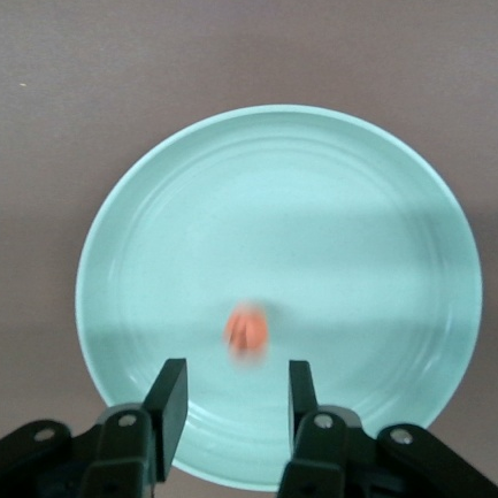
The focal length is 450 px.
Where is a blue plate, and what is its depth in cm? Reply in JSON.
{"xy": [297, 211], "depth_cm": 22.8}
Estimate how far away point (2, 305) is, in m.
0.240
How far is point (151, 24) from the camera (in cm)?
21.7
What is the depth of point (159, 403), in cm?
12.8
